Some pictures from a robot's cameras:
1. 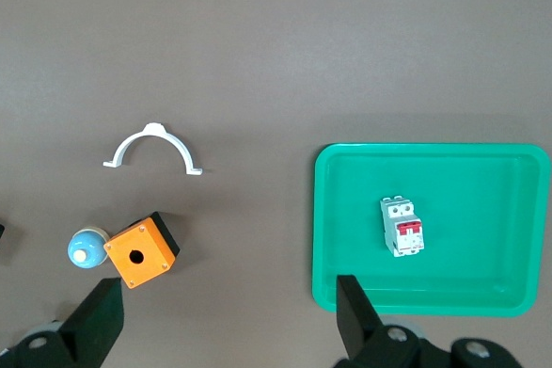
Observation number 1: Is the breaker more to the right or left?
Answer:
right
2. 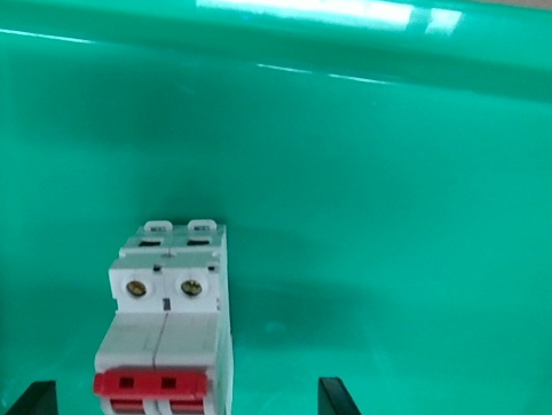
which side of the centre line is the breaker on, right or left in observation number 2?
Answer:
left
